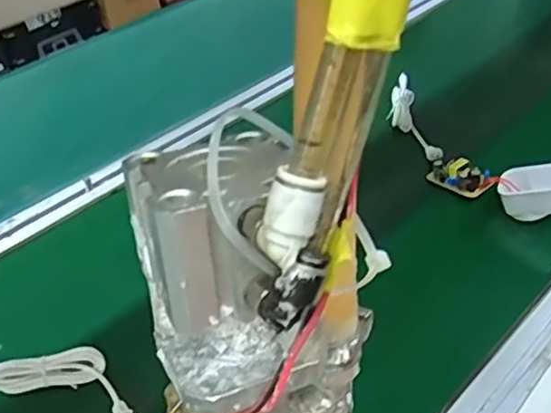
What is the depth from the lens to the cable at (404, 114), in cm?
73.2
